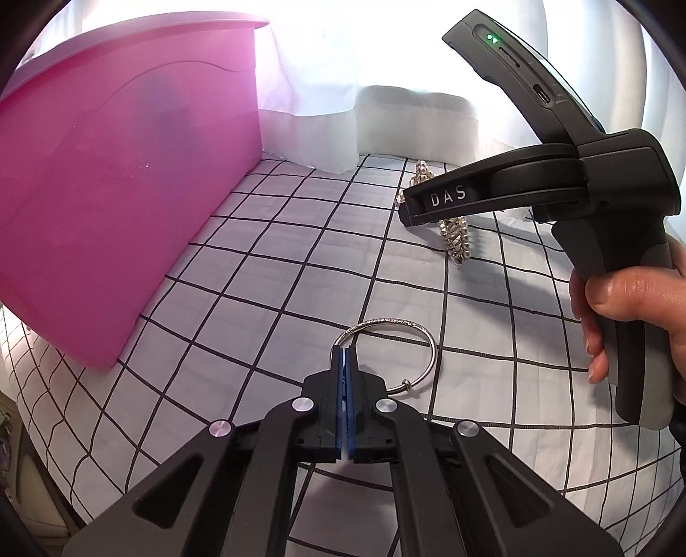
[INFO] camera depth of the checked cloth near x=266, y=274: 7.0 in
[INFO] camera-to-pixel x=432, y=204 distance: 5.7 in
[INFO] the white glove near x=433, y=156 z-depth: Not in this picture
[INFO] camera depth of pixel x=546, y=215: 4.1 in
